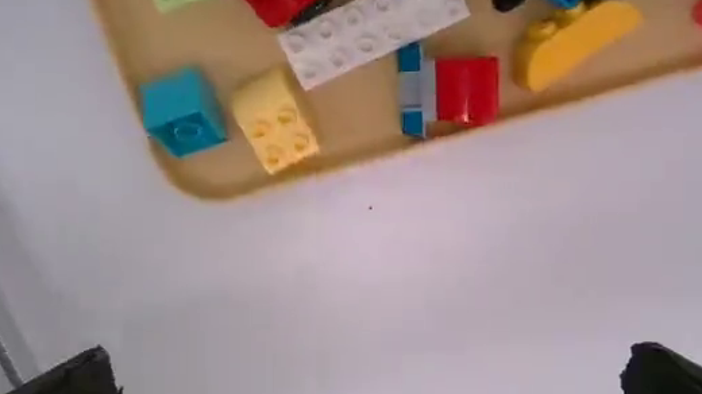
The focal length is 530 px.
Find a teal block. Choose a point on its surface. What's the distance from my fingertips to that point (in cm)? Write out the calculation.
Where the fingertips would meet: pixel (373, 375), depth ≈ 9.5 cm
Teal block: pixel (184, 119), depth ≈ 28.3 cm
Forward = object depth - fingertip depth = 28.3 - 9.5 = 18.8 cm
Right of the fingertips ≈ -10.1 cm
Down from the fingertips ≈ -7.0 cm
Distance = √(forward² + right² + down²) = √(18.8² + (-10.1)² + (-7.0)²) = 22.5 cm
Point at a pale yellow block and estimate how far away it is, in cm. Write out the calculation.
Location: (267, 111)
Edges: (253, 80), (293, 164)
Size in pixels = √((293 - 253)² + (164 - 80)²) = 93 px
Actual size ≈ 5.1 cm
Distance = focal length · actual size / size in pixels = 530 · 5.1 / 93 = 29.1 cm
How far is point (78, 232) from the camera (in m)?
0.32
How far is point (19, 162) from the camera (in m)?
0.31
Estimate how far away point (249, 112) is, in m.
0.29
